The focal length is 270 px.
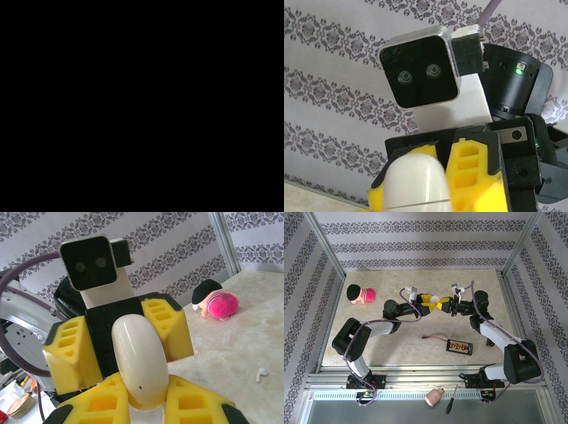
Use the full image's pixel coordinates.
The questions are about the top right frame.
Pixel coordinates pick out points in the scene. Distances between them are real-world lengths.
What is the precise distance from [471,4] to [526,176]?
0.529 m

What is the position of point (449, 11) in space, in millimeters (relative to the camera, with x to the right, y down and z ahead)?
(54, -213, 629)

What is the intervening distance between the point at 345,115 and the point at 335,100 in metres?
0.045

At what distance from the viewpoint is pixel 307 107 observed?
27.69 inches

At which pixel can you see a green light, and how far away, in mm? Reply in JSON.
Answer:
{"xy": [516, 72], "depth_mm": 233}

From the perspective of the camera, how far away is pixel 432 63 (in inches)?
6.39

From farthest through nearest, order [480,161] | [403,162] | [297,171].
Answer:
[297,171] > [480,161] > [403,162]

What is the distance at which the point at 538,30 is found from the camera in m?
0.614

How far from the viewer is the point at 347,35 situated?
2.184 feet

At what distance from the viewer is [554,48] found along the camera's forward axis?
2.015 feet

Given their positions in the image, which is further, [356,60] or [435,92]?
[356,60]

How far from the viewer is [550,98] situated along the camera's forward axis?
63.0 centimetres

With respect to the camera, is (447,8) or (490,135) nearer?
(490,135)

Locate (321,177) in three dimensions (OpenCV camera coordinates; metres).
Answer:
(-0.273, 0.188, 0.721)

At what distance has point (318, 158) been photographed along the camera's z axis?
0.716 metres

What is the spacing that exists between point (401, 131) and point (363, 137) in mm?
98

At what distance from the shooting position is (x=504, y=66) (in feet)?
0.769

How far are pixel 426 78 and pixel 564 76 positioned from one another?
0.557 m
